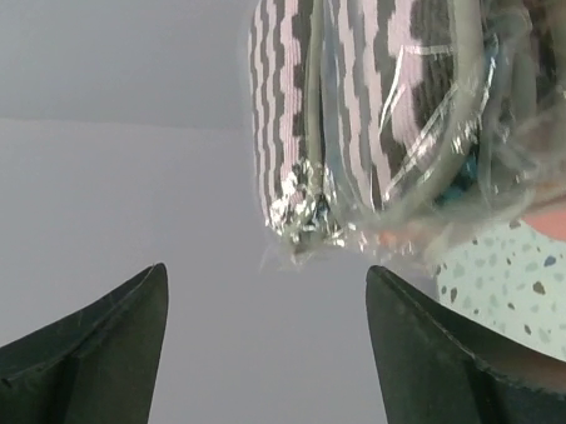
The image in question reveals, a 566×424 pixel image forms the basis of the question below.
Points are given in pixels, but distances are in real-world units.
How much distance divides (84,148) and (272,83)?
57.6cm

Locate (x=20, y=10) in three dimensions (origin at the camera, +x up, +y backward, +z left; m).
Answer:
(0.208, -0.499, 0.271)

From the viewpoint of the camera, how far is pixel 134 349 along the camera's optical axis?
0.369 feet

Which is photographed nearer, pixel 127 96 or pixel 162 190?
pixel 127 96

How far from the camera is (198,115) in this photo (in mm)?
756

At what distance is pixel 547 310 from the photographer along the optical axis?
0.61 metres

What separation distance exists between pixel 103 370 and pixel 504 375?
0.226 ft

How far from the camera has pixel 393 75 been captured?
14.5 centimetres

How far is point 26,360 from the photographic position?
0.08 m

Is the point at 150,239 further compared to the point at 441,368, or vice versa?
the point at 150,239

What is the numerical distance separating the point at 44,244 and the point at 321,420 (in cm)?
49.8

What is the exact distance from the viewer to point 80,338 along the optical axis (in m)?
0.09

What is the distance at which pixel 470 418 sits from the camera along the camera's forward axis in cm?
7.4

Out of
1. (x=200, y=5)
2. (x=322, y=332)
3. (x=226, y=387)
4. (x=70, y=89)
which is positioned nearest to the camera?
(x=200, y=5)

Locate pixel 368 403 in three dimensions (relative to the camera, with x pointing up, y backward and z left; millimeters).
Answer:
(-311, -797, -139)

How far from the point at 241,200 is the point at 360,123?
64.2 centimetres

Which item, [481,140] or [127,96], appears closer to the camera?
[481,140]

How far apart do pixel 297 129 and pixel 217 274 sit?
21.94 inches

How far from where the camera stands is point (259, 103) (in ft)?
0.88

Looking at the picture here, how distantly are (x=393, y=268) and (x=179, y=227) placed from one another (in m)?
0.37

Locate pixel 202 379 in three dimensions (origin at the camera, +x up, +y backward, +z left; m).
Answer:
(-0.250, -0.728, 0.121)

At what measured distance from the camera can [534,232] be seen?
0.63m

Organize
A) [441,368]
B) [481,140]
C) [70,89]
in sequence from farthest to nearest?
[70,89]
[481,140]
[441,368]
